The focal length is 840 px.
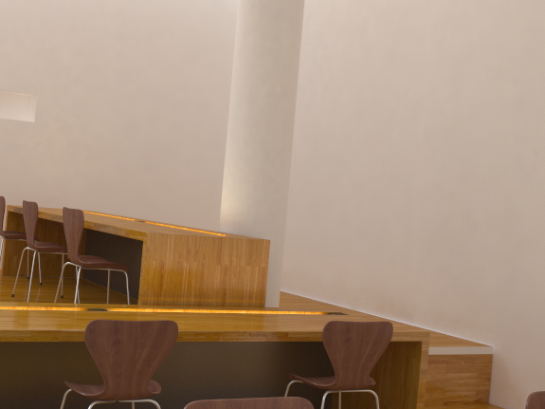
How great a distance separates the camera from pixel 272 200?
5285 mm

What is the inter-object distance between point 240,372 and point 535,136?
2460mm

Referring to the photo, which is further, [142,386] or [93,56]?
[93,56]

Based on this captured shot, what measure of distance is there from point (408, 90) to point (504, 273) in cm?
171

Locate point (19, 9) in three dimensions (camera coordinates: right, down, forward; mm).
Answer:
(-2327, -1799, 7565)

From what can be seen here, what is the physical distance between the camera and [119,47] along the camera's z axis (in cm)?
808

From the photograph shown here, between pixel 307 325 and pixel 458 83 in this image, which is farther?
pixel 458 83

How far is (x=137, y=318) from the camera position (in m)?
3.90

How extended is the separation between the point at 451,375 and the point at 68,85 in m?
4.45

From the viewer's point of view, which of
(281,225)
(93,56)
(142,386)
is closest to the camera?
(142,386)

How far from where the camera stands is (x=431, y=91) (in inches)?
252

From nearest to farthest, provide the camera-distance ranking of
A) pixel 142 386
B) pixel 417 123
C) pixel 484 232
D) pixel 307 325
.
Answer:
pixel 142 386 < pixel 307 325 < pixel 484 232 < pixel 417 123

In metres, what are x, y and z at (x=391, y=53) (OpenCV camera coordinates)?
(0.95, -1.21, 6.82)

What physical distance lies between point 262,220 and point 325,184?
2.31m

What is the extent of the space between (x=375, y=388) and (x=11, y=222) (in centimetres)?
382

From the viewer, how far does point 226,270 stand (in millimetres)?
4654

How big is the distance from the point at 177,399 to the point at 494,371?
230cm

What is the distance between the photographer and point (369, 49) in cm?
708

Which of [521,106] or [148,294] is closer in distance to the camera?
[148,294]

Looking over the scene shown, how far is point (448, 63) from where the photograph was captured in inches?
246

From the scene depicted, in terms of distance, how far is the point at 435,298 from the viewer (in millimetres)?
6202

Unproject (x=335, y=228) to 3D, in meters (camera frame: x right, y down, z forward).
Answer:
(0.53, 0.20, 7.32)

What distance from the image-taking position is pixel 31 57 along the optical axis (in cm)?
764
